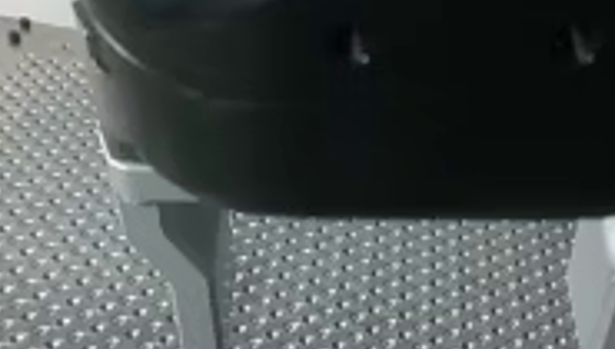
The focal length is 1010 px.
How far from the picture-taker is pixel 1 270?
24.21 inches

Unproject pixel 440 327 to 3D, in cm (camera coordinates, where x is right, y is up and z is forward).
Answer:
(8.3, -9.6, 62.5)

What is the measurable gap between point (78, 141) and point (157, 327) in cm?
21.5

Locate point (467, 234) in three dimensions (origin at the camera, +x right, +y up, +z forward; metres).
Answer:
(0.115, -0.043, 0.722)

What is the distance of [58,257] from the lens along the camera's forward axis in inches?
24.94

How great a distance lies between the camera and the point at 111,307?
601 millimetres

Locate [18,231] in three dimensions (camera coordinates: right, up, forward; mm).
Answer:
(-185, -37, 652)

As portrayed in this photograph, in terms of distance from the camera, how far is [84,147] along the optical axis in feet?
2.453

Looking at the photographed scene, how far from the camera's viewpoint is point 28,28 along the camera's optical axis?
2.959ft

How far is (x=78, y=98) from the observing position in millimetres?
810

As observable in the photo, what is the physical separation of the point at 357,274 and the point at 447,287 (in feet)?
0.198

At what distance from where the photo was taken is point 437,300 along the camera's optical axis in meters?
0.650

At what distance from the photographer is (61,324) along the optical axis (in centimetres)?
58.2

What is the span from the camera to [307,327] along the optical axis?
0.608 m
